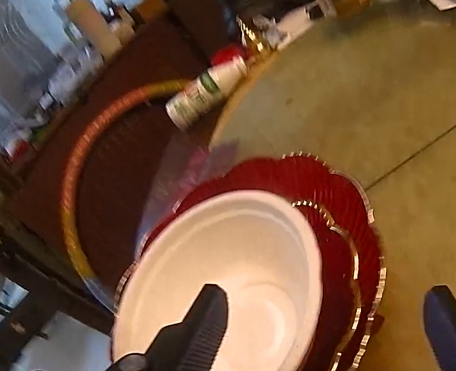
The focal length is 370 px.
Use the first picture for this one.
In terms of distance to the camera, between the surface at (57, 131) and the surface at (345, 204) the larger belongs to the surface at (57, 131).
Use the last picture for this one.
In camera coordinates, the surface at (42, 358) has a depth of 201cm.
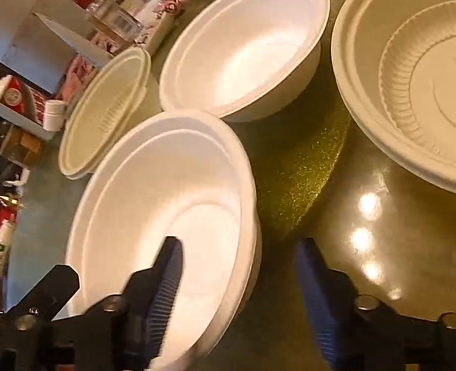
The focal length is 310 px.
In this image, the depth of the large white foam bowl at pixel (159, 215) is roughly 21cm.
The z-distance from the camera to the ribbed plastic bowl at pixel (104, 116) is 34cm.
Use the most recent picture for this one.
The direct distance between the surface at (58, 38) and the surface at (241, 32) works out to 185cm.
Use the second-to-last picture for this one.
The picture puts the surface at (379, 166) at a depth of 30cm.
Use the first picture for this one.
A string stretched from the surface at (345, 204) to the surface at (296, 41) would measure 41cm.
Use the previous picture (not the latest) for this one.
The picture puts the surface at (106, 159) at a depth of 118cm.
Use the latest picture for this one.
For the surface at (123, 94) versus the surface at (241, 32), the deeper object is the surface at (123, 94).
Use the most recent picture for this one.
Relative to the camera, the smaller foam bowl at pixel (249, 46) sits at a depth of 23cm.
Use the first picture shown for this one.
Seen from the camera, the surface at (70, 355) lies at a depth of 182cm.
